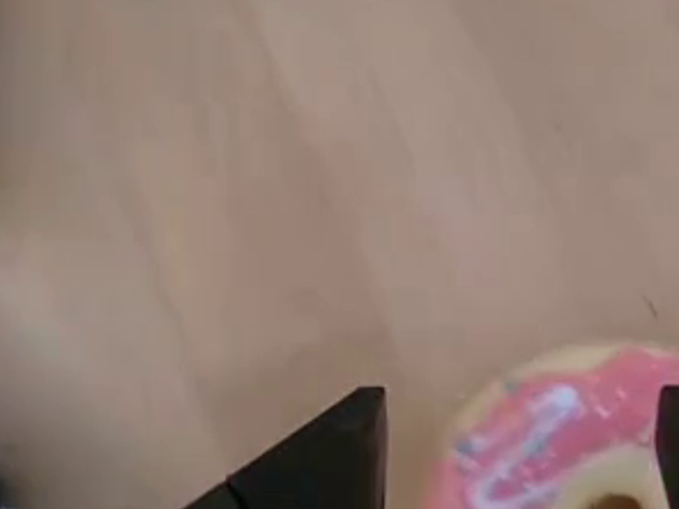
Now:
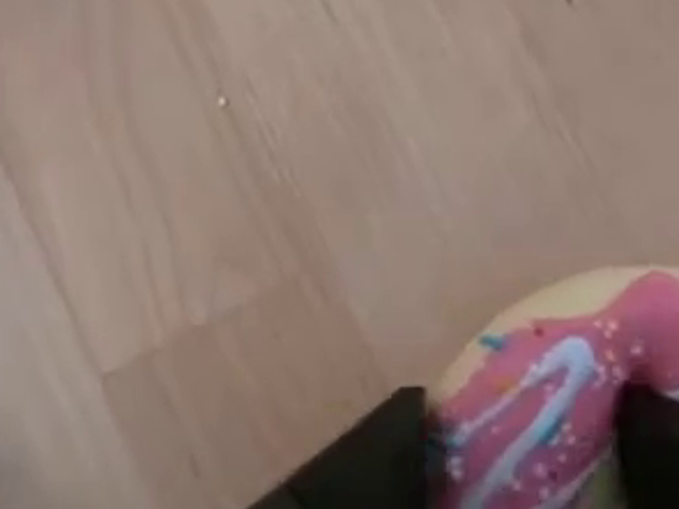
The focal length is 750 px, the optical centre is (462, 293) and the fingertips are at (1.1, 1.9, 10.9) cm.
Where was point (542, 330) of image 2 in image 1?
[544, 379]
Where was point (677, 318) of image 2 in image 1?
[646, 377]
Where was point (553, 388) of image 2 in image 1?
[545, 417]
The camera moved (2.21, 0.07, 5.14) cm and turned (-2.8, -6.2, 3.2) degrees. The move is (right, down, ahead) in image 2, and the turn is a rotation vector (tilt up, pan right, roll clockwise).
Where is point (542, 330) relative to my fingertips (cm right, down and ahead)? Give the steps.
Same point in image 1: (544, 379)
Lens distortion: small
Without the rotation = (544, 379) rotated by (2.8, 6.2, -3.2) degrees = (631, 336)
Parallax in x = 631 - 542 = 89 px
Pixels from centre = 631 - 462 = 169 px
Depth = (focal length * move right - pixels from centre * move ahead) / parallax = (750 * 2.21 - 169 * 5.14) / 89 = (1657.5 - 868.66) / 89 = 788.84 / 89 = 8.9 cm
Right of the camera = (x - centre x) * depth / focal length = (542 - 462) * 8.9 / 750 = 0.9 cm
Down from the camera = (y - centre y) * depth / focal length = (330 - 293) * 8.9 / 750 = 0.4 cm
Offset = (right, down, depth) - fingertips = (0.9, 0.4, 8.9) - (1.1, 1.9, 10.9) = (-0.2, -1.5, -2.0) cm
Between the fingers? no
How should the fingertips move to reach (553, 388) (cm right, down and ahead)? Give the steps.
Same point in image 1: (545, 417)
Lens distortion: small
Without the rotation = (545, 417) rotated by (2.8, 6.2, -3.2) degrees = (634, 374)
Parallax in x = 634 - 553 = 81 px
Pixels from centre = 634 - 462 = 172 px
Depth = (focal length * move right - pixels from centre * move ahead) / parallax = (750 * 2.21 - 172 * 5.14) / 81 = (1657.5 - 884.08) / 81 = 773.42 / 81 = 9.5 cm
Right of the camera = (x - centre x) * depth / focal length = (553 - 462) * 9.5 / 750 = 1.2 cm
Down from the camera = (y - centre y) * depth / focal length = (388 - 293) * 9.5 / 750 = 1.2 cm
Offset = (right, down, depth) - fingertips = (1.2, 1.2, 9.5) - (1.1, 1.9, 10.9) = (0.1, -0.7, -1.4) cm
Between the fingers? maybe
